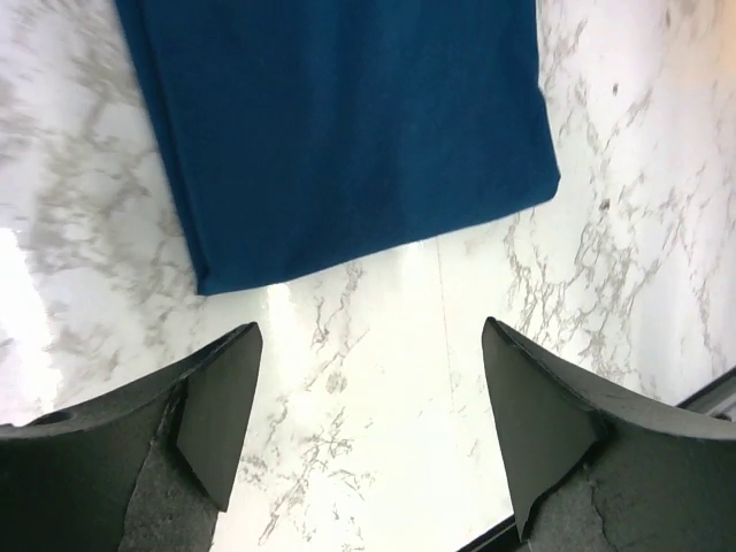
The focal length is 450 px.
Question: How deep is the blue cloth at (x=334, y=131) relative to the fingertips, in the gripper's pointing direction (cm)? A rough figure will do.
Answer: 11

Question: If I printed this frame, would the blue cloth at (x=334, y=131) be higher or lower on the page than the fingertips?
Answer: higher

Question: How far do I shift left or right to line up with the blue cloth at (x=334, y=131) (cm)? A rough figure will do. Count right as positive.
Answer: -2

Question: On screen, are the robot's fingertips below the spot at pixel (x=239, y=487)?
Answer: no

